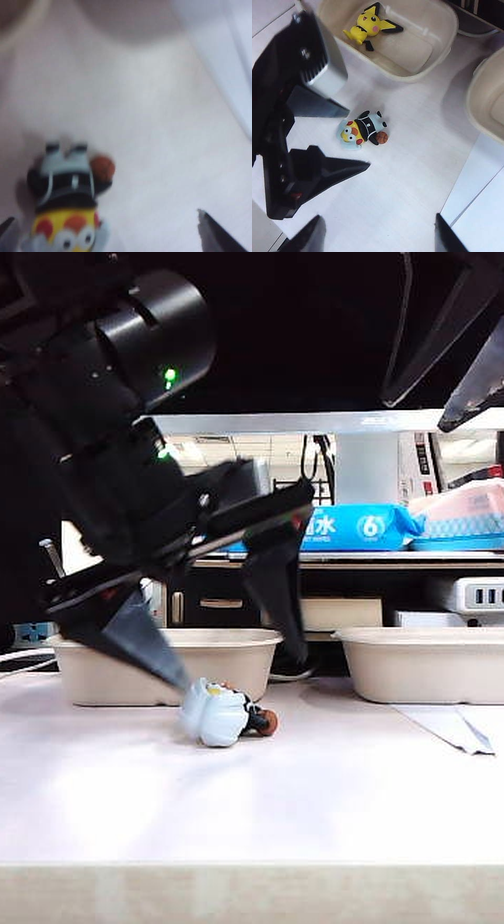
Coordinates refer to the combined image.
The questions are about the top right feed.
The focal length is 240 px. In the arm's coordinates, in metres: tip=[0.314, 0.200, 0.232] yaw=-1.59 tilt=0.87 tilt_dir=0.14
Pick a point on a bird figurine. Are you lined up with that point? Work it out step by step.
Bird figurine: pixel (364, 131)
Where the gripper would land, going straight down: (426, 208)
Gap right in the picture ≈ -0.073 m
Gap up in the picture ≈ 0.087 m
Picture right, in the arm's axes = (cos(yaw), sin(yaw)) = (cos(-1.59), sin(-1.59)) = (-0.019, -1.000)
Picture up, in the arm's axes = (-sin(yaw), cos(yaw)) = (1.000, -0.019)
Move = gap right * picture right + gap up * picture up = -0.073 * (-0.019, -1.000) + 0.087 * (1.000, -0.019) = (0.088, 0.071) m
Goal = tip + move = (0.314, 0.200) + (0.088, 0.071) = (0.402, 0.271) m
Length of the move = sqrt(0.088^2 + 0.071^2) = 0.113 m
Lined up (within 0.02 m)? 0.113 >= 0.02, so no
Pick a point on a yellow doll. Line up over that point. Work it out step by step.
Yellow doll: pixel (369, 25)
Where the gripper would land, going straight down: (426, 208)
Gap right in the picture ≈ -0.077 m
Gap up in the picture ≈ 0.245 m
Picture right, in the arm's axes = (cos(yaw), sin(yaw)) = (cos(-1.59), sin(-1.59)) = (-0.019, -1.000)
Picture up, in the arm's axes = (-sin(yaw), cos(yaw)) = (1.000, -0.019)
Move = gap right * picture right + gap up * picture up = -0.077 * (-0.019, -1.000) + 0.245 * (1.000, -0.019) = (0.246, 0.072) m
Goal = tip + move = (0.314, 0.200) + (0.246, 0.072) = (0.560, 0.272) m
Length of the move = sqrt(0.246^2 + 0.072^2) = 0.256 m
Lined up to begin with (within 0.02 m)? 0.256 >= 0.02, so no
